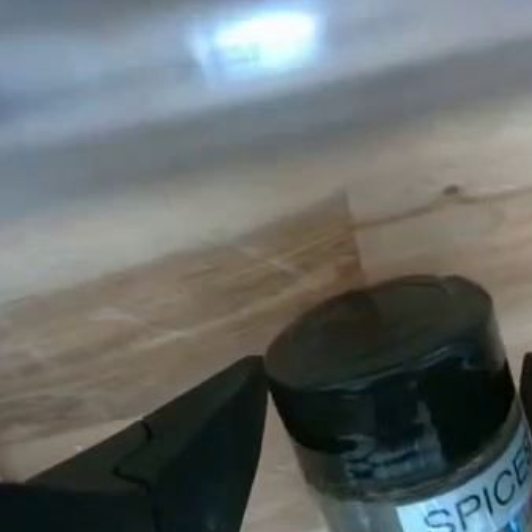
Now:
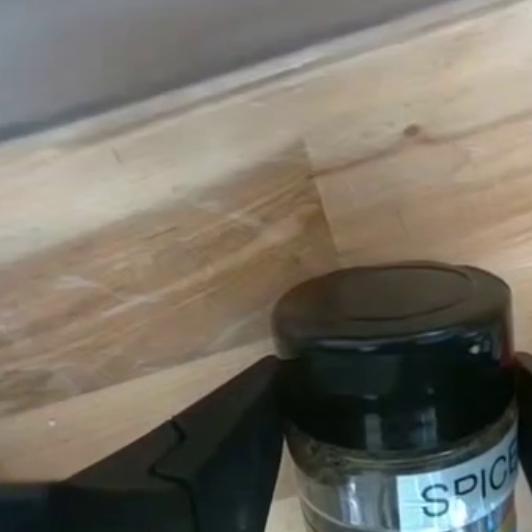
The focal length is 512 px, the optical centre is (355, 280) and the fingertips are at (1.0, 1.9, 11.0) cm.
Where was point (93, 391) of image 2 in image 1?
[122, 418]
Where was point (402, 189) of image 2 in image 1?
[438, 245]
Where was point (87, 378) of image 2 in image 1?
[117, 406]
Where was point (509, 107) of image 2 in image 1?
out of view
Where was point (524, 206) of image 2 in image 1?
out of view
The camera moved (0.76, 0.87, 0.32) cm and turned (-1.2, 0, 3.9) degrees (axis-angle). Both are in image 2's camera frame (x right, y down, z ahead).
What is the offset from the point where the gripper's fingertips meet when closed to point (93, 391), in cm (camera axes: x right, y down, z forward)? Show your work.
Match in image 1: (122, 418)
Lens distortion: small
Corrected for the turn = (122, 418) rotated by (1.2, 0, -3.9) degrees = (133, 422)
Parallax in x = 133 - 93 = 40 px
Pixels from centre = 133 - 355 = -222 px
Depth = (focal length * move right - pixels from centre * move ahead) / parallax = (512 * 0.76 - (-222) * 0.32) / 40 = (389.12 - (-71.04)) / 40 = 460.16 / 40 = 11.5 cm
Right of the camera = (x - centre x) * depth / focal length = (93 - 355) * 11.5 / 512 = -5.9 cm
Down from the camera = (y - centre y) * depth / focal length = (391 - 280) * 11.5 / 512 = 2.5 cm
Offset = (right, down, depth) - fingertips = (-5.9, 2.5, 11.5) - (1.0, 1.9, 11.0) = (-6.9, 0.6, 0.5) cm
Between the fingers? no
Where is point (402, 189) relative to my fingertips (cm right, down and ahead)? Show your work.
Match in image 1: (438, 245)
Lens distortion: small
Corrected for the turn = (438, 245) rotated by (1.2, 0, -3.9) degrees = (435, 229)
Parallax in y = 229 - 189 = 40 px
Pixels from centre = 229 - 280 = -51 px
Depth = (focal length * move down - pixels from centre * move ahead) / parallax = (512 * 0.87 - (-51) * 0.32) / 40 = (445.44 - (-16.32)) / 40 = 461.76 / 40 = 11.5 cm
Right of the camera = (x - centre x) * depth / focal length = (402 - 355) * 11.5 / 512 = 1.1 cm
Down from the camera = (y - centre y) * depth / focal length = (189 - 280) * 11.5 / 512 = -2.0 cm
Offset = (right, down, depth) - fingertips = (1.1, -2.0, 11.5) - (1.0, 1.9, 11.0) = (0.1, -3.9, 0.5) cm
Between the fingers? no
